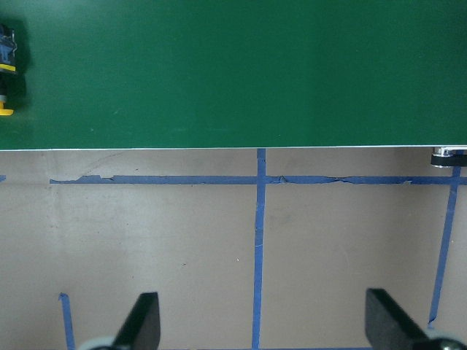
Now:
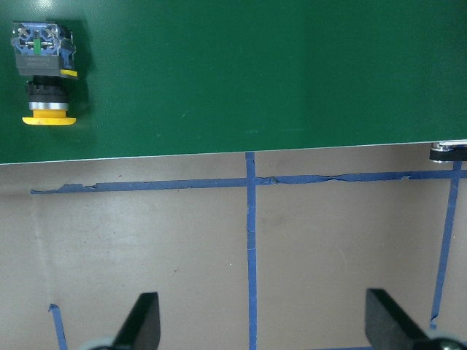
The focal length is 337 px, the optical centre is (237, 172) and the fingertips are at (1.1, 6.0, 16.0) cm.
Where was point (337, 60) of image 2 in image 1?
[344, 63]
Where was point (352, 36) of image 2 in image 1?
[358, 40]
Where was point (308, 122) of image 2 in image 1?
[315, 121]
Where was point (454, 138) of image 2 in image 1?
[454, 143]
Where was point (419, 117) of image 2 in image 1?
[421, 121]
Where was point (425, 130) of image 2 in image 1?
[427, 133]
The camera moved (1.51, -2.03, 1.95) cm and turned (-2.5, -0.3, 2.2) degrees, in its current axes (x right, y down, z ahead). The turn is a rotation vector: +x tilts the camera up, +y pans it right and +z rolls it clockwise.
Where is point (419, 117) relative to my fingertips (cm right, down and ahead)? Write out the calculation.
Same point in image 1: (421, 121)
Lens distortion: small
Corrected for the turn = (421, 121) rotated by (2.5, 0.3, -2.2) degrees = (422, 99)
Parallax in y = 99 - 117 = -18 px
Pixels from centre = 99 - 172 = -73 px
Depth = (focal length * move down - pixels from centre * move ahead) / parallax = (337 * (-2.03) - (-73) * 1.95) / (-18) = (-684.11 - (-142.35)) / (-18) = -541.76 / (-18) = 30.1 cm
Right of the camera = (x - centre x) * depth / focal length = (419 - 237) * 30.1 / 337 = 16.3 cm
Down from the camera = (y - centre y) * depth / focal length = (117 - 172) * 30.1 / 337 = -4.9 cm
From the fingertips = (right, down, depth) - fingertips = (16.3, -4.9, 30.1) - (1.1, 6.0, 16.0) = (15.2, -10.9, 14.1) cm
Between the fingers? no
